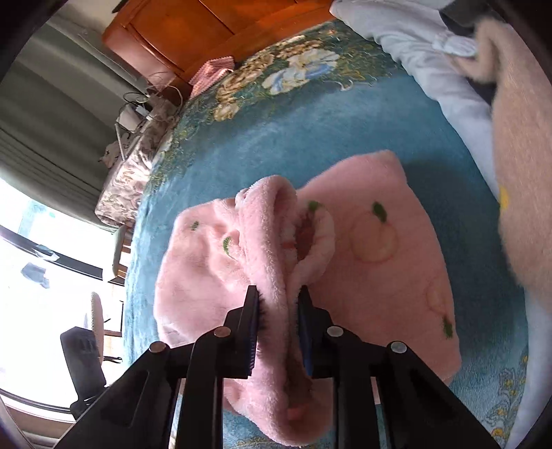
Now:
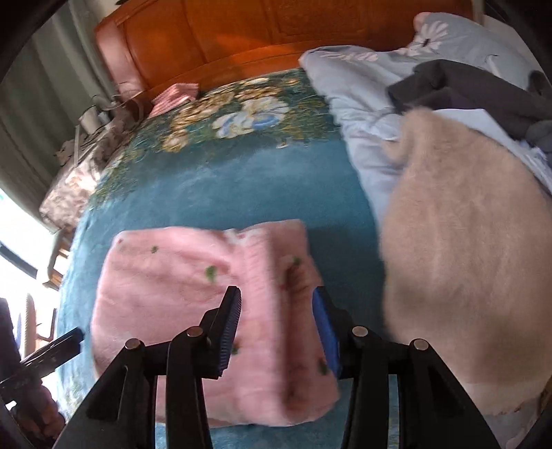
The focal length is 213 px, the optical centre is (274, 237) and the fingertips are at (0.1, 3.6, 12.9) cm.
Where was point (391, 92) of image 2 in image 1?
[446, 14]
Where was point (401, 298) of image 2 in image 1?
[529, 225]
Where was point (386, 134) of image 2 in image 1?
[462, 51]
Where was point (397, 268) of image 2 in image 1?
[520, 187]
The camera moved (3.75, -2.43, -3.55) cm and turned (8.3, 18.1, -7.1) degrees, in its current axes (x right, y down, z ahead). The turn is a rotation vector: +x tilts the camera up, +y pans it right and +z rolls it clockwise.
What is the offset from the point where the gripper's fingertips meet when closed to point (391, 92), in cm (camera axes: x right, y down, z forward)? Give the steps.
In image 1: (446, 14)
Lens distortion: too large to triangulate
Depth by eye ≈ 17.9 cm
Right of the camera ≈ 14.0 cm
Down from the camera ≈ -17.1 cm
Offset = (right, down, depth) - fingertips = (14.0, -17.1, 17.9) - (0.1, 3.6, 12.9) = (13.9, -20.7, 5.0) cm
Is that point where the fingertips would close? no
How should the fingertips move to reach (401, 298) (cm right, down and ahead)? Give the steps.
In image 1: (529, 225)
Lens distortion: too large to triangulate
Depth by eye ≈ 13.6 cm
Right of the camera ≈ 9.7 cm
Down from the camera ≈ 4.7 cm
Offset = (right, down, depth) - fingertips = (9.7, 4.7, 13.6) - (0.1, 3.6, 12.9) = (9.6, 1.1, 0.7) cm
Is that point where the fingertips would close? no
